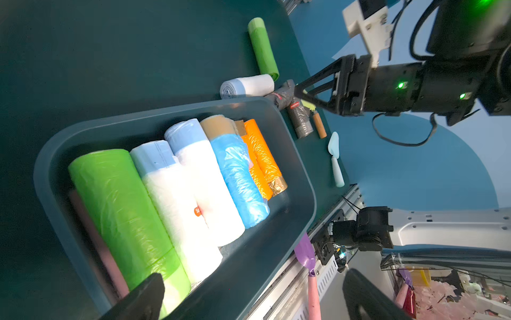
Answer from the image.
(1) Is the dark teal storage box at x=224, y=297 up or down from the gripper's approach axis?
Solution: down
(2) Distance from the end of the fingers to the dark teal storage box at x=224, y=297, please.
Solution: 0.183 meters
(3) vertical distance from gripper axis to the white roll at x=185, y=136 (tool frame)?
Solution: up by 0.030 meters
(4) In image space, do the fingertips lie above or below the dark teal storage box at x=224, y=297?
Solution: above
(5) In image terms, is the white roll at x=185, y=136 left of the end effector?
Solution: yes
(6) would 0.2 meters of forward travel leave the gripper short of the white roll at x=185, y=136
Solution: no
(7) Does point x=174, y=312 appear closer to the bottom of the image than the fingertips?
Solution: yes
